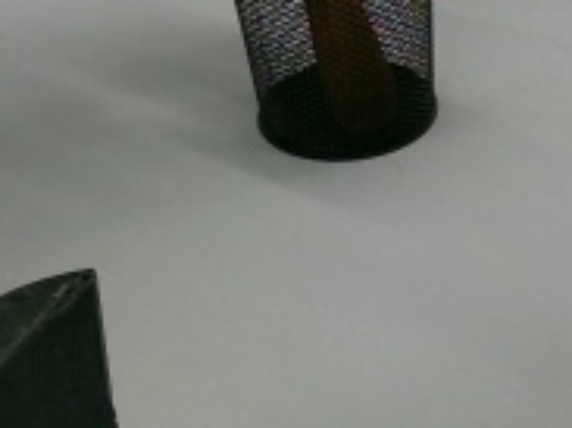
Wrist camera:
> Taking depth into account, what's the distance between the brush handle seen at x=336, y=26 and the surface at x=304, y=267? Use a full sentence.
A straight line from the brush handle seen at x=336, y=26 to the surface at x=304, y=267 would be 91 mm long.
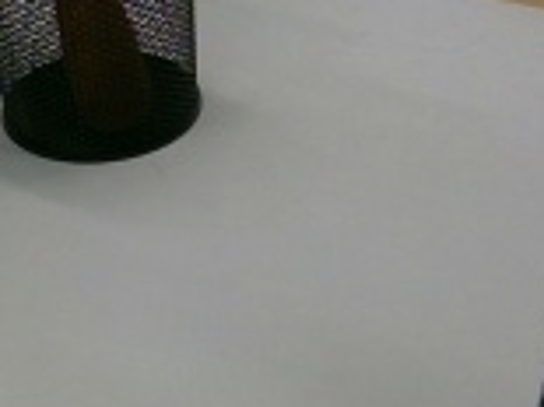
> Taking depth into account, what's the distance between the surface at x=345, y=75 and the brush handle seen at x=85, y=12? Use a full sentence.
A straight line from the surface at x=345, y=75 to the brush handle seen at x=85, y=12 would be 131 mm long.
